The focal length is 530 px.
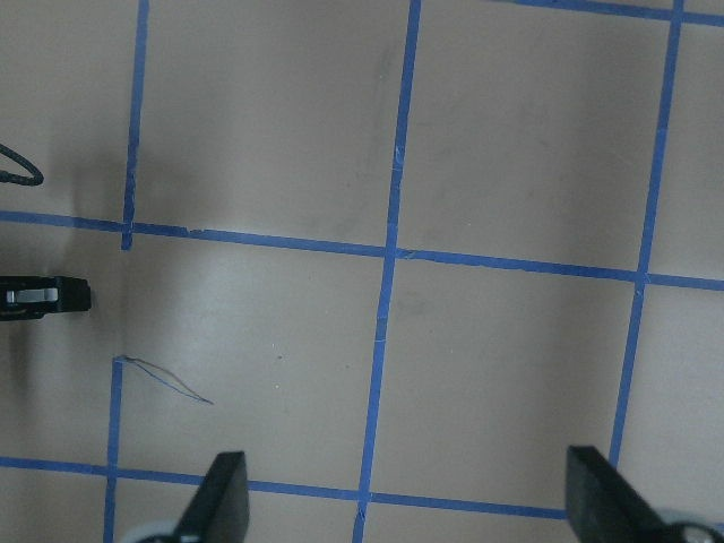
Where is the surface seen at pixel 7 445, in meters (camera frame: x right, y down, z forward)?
(-0.348, 0.169, 0.509)

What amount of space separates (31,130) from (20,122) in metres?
0.012

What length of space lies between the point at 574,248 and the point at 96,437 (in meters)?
0.491

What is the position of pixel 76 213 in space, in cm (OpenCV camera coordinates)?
(-26.8, -5.4, 48.8)

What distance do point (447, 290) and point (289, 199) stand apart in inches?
6.71

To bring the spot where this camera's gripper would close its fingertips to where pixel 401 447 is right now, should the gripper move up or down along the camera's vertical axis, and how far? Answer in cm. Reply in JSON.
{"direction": "down", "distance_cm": 11.3}

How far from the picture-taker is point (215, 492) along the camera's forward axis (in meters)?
0.122

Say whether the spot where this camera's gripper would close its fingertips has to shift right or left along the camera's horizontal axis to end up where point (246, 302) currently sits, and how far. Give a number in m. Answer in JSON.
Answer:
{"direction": "left", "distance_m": 0.123}

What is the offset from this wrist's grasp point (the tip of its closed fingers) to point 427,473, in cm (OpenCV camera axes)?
(4.9, 13.9, 35.3)

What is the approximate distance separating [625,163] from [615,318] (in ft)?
0.476

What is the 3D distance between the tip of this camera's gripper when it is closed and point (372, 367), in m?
0.344

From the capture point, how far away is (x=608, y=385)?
1.656ft

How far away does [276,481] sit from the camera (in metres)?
0.513

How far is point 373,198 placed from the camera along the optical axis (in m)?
0.488

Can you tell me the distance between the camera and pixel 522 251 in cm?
49.3

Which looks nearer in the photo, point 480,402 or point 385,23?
point 385,23

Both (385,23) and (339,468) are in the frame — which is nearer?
(385,23)

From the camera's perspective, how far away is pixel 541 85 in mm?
478

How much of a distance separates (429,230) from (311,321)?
0.460 ft

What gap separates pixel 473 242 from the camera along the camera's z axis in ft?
1.613

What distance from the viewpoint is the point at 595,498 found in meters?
0.127

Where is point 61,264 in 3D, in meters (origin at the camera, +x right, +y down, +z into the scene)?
(-0.284, -0.007, 0.493)

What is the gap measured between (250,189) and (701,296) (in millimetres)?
437

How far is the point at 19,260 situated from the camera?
0.493 meters
